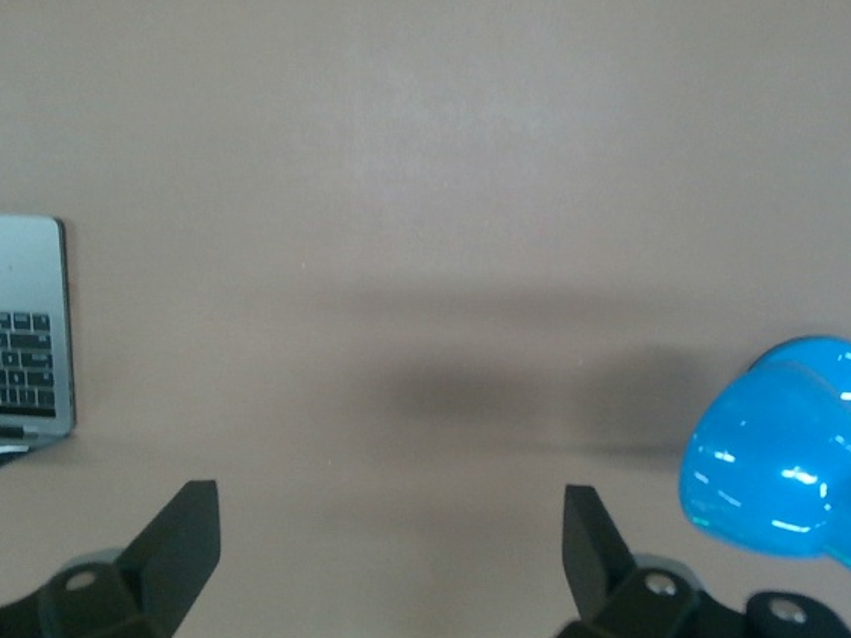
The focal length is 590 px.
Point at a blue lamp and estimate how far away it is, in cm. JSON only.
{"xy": [785, 478], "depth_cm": 29.8}
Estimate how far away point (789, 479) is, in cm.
29.7
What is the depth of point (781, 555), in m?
0.310
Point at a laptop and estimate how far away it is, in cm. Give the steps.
Location: (9, 335)
Opposite edges: (10, 215), (10, 461)
Size in pixels = 461 - 215 = 246 px
Real size: about 23.0 cm
Depth = focal length * real size / size in pixels = 590 * 23.0 / 246 = 55.2 cm
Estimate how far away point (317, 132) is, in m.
0.521
